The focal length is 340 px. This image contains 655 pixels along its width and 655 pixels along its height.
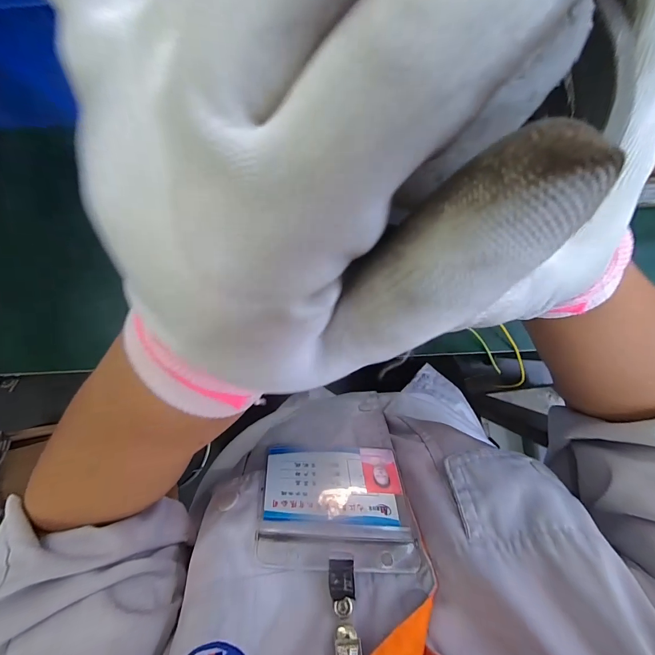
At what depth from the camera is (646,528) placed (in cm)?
18.6

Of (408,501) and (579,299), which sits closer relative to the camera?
(579,299)

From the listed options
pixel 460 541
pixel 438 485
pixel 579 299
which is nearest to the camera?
pixel 579 299

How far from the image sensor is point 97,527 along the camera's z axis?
18.5 centimetres

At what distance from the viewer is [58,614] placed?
16.2 cm

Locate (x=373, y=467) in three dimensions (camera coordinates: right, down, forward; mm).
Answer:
(33, 101, 243)

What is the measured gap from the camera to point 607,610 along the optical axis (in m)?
0.153

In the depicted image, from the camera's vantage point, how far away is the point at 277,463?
23.4 centimetres

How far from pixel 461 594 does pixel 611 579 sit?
7.1 centimetres

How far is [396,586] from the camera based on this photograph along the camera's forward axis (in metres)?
0.195

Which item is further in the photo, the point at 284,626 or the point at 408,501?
the point at 408,501

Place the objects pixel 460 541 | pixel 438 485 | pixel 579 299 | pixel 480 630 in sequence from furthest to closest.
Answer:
pixel 438 485 → pixel 460 541 → pixel 480 630 → pixel 579 299

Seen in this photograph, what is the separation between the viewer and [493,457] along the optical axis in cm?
22.5

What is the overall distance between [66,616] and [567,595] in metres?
0.243

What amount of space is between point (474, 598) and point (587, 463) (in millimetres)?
126

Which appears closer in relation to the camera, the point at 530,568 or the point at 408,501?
the point at 530,568

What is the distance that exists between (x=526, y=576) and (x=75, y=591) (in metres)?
0.228

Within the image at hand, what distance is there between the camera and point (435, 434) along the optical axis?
10.33 inches

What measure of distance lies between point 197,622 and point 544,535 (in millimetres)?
184

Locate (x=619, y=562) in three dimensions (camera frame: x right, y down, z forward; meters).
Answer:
(0.148, 0.119, 0.171)

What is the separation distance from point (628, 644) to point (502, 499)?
7.0cm

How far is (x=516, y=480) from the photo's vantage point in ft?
0.667

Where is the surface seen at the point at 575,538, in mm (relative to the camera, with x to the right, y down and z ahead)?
(130, 111, 178)
